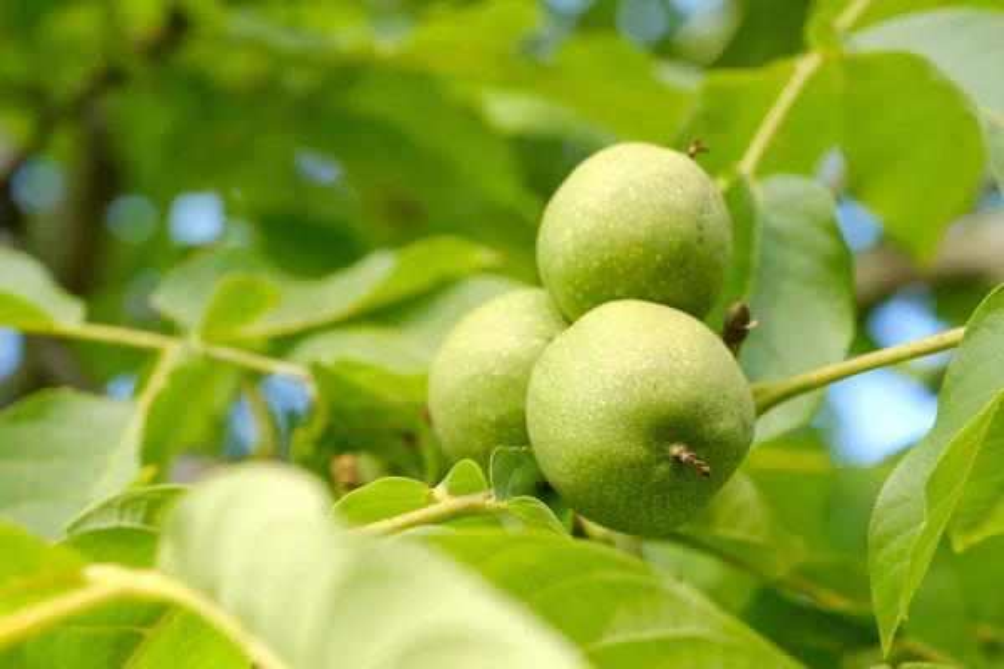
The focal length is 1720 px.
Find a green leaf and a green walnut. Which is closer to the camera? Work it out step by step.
Green leaf: at (310, 295), depth ≈ 43.1 cm
Green walnut: at (638, 415), depth ≈ 30.5 cm
Comparison: 30.5 < 43.1
Closer: green walnut
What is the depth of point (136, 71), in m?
0.57
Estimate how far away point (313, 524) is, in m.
0.23
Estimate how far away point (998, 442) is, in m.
0.31
